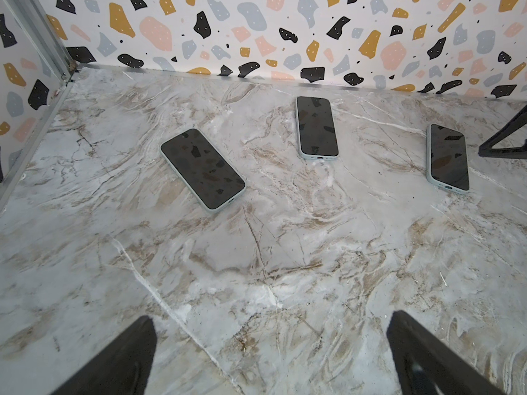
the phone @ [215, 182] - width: 7.1 cm.
